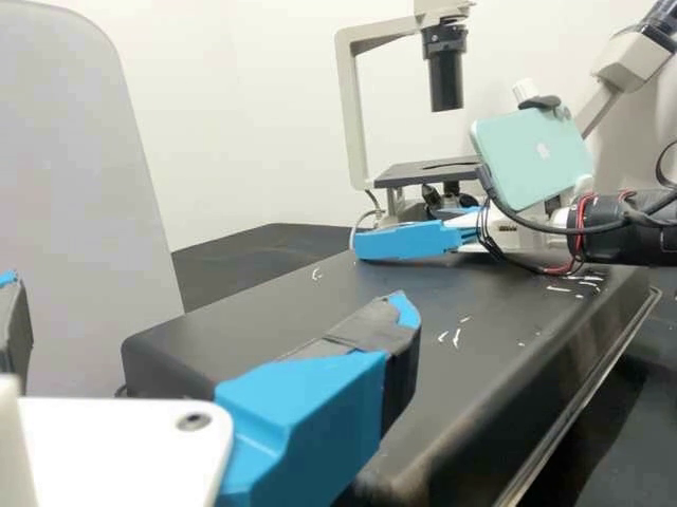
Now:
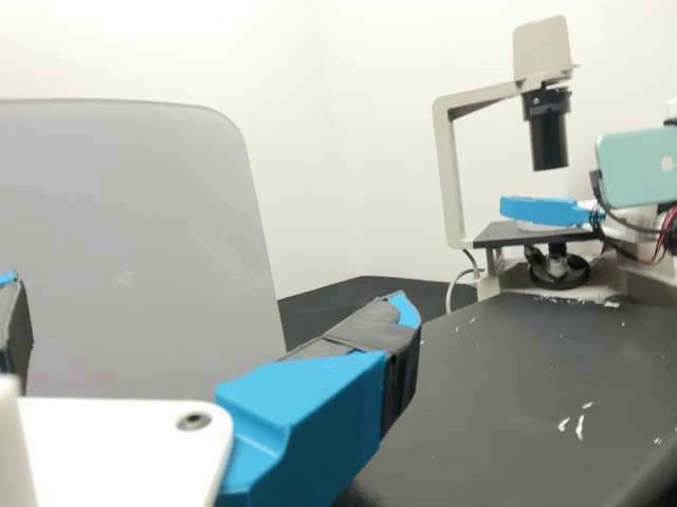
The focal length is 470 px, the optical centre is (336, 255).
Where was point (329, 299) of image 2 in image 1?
[235, 246]
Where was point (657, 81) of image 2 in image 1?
[546, 28]
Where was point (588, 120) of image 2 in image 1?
[484, 66]
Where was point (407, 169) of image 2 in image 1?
[314, 112]
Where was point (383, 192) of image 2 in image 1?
[290, 136]
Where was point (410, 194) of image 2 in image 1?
[318, 139]
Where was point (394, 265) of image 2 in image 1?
[302, 212]
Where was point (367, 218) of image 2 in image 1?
[274, 163]
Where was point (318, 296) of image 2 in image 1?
[224, 244]
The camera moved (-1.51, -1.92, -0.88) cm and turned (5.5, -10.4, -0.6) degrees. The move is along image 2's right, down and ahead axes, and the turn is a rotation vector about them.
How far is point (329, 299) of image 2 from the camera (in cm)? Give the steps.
In image 1: (235, 246)
Lens distortion: small
Corrected for the turn = (235, 246) rotated by (-5.5, 10.4, 0.6) degrees = (322, 290)
Disparity in y = 290 - 299 = -9 px, too small to triangulate
Depth by eye ≈ 103.0 cm
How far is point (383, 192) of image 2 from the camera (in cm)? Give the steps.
In image 1: (290, 136)
Lens distortion: small
Corrected for the turn = (290, 136) rotated by (-5.5, 10.4, 0.6) degrees = (377, 183)
Disparity in y = 183 - 192 = -9 px, too small to triangulate
Depth by eye ≈ 113.9 cm
